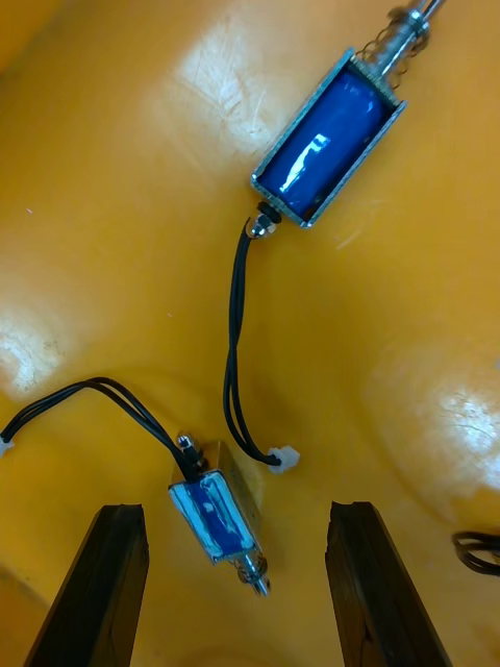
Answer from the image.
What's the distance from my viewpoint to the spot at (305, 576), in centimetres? about 13.0 cm
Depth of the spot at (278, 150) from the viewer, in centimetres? about 8.0 cm
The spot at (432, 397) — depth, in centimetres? about 10.9 cm
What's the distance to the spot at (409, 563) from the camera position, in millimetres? about 126 mm
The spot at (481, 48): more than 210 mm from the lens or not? nope
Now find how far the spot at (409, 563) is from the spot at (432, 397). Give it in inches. about 2.3 in
